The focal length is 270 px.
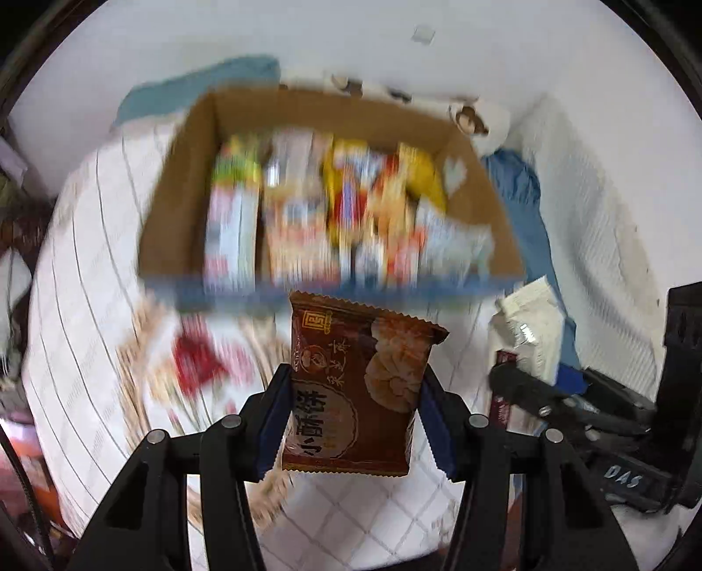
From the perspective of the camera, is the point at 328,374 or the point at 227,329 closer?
the point at 328,374

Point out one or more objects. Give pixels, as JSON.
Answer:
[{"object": "open cardboard box", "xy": [171, 193]}, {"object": "red triangular snack", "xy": [198, 360]}, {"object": "white quilted cloth", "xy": [88, 272]}, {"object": "brown snack packet", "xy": [360, 387]}]

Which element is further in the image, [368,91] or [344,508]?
[368,91]

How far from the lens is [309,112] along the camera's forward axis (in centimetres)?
24.0

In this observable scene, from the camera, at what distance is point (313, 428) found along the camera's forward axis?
9.7 centimetres

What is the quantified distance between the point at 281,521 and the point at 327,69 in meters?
1.086

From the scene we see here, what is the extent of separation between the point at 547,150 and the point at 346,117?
0.986 metres

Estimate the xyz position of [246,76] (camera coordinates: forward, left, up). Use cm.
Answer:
(58.8, 33.2, 69.1)

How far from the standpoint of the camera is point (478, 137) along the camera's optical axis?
0.731 m

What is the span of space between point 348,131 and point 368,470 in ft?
1.038

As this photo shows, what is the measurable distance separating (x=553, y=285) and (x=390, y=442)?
36.55 inches

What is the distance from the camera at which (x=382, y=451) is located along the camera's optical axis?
0.098m

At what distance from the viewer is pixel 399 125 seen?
0.867 ft

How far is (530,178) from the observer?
809 mm

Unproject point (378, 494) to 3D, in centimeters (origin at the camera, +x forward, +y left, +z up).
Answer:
(21.1, -2.5, -19.1)

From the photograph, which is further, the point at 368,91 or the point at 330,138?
the point at 368,91

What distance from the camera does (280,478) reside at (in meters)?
0.194

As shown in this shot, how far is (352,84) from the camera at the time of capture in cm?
71.1
